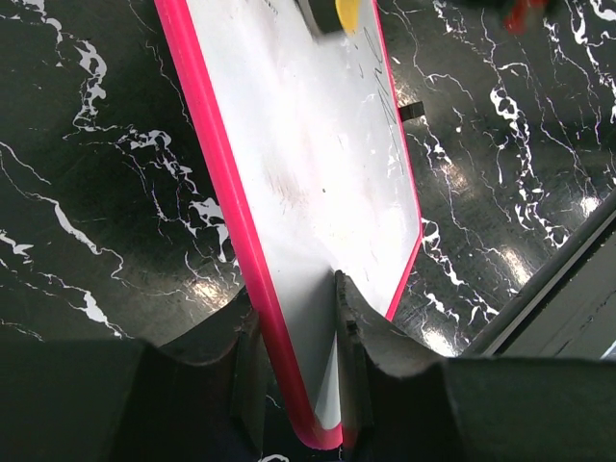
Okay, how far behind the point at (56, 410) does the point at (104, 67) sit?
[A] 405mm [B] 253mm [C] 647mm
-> [B]
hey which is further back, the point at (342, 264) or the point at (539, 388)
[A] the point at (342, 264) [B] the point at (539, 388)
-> [A]
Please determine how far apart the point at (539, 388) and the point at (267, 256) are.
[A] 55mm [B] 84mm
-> [B]
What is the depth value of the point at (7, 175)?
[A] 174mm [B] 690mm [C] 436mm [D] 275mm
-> [D]
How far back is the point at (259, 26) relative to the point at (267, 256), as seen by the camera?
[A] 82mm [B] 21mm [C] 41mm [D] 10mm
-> [B]
